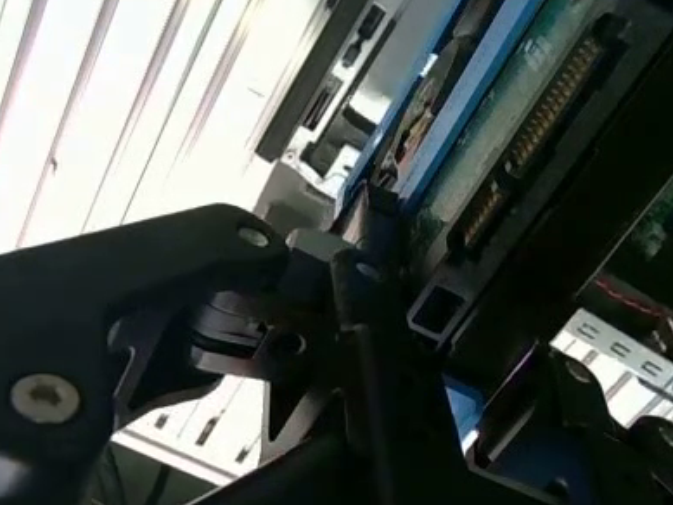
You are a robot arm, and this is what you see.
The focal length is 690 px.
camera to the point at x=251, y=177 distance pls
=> 51.1 centimetres.
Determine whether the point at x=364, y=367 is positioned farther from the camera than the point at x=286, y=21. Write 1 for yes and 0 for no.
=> 0
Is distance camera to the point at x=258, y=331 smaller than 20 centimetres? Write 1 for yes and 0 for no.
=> 1
